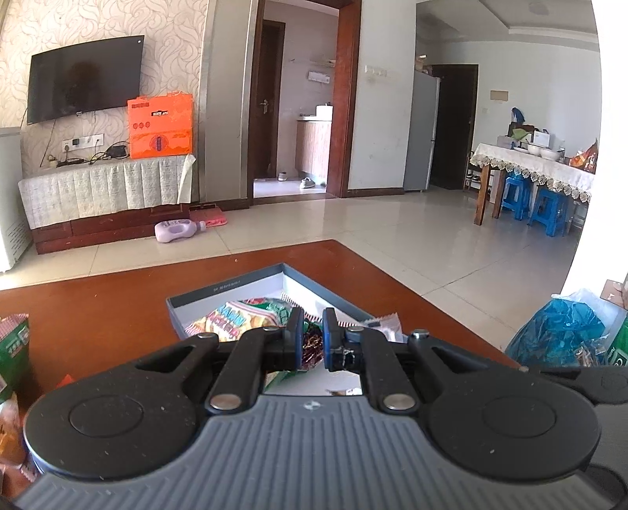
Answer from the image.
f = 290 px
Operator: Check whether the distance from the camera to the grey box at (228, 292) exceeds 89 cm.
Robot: no
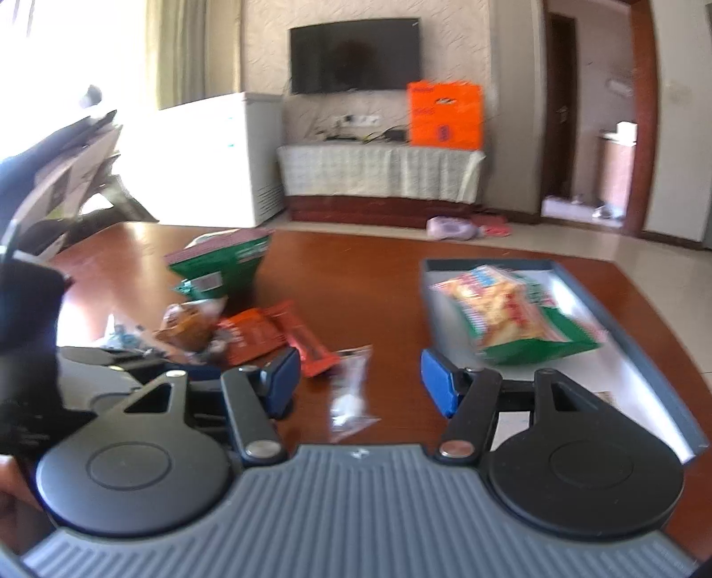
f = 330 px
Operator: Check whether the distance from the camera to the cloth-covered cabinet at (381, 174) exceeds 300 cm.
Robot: no
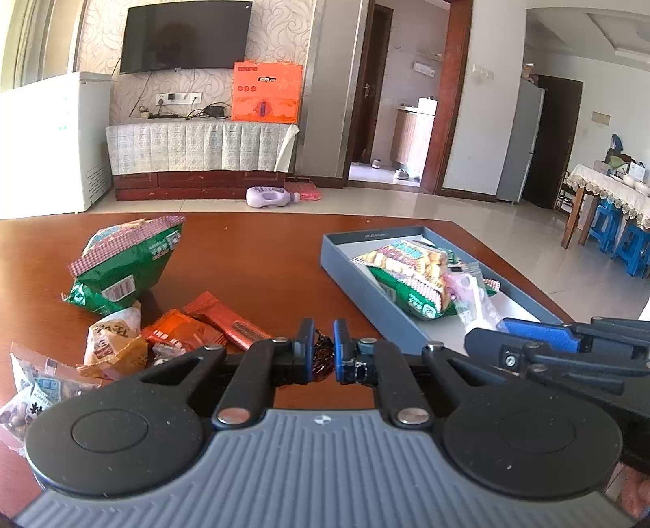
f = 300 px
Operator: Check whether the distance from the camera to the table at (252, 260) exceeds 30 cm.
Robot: yes
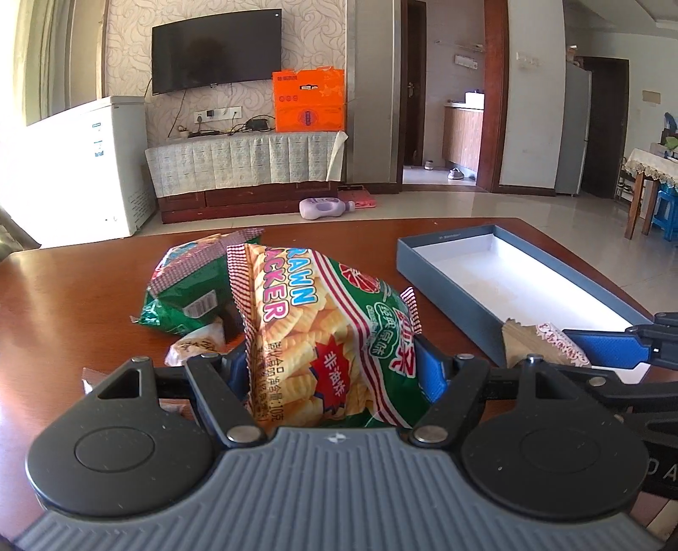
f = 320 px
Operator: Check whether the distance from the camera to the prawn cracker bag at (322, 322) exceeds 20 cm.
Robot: no
